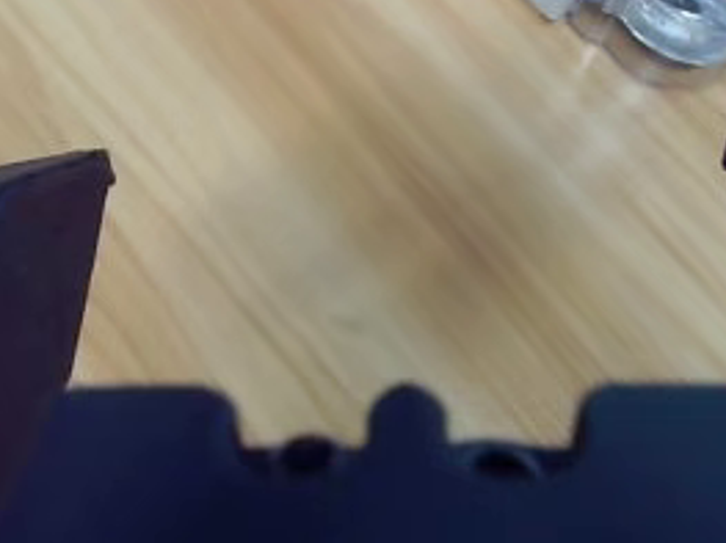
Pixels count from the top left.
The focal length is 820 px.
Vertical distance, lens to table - 32.3 centimetres.
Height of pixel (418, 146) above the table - 0.0 centimetres.
